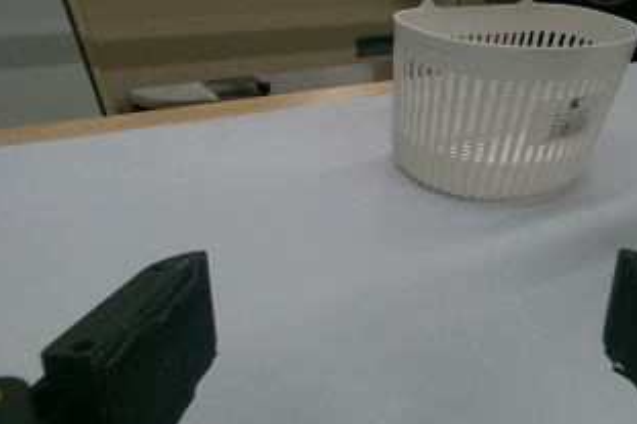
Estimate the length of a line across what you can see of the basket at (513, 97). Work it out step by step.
True span ≈ 13.6 cm
Edge pixels: (394, 96), (611, 101)
Apparent span = √((611 − 394)² + (101 − 96)²) = 217 px
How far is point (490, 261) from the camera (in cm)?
25.1
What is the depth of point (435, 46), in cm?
25.1
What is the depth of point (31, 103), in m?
1.161
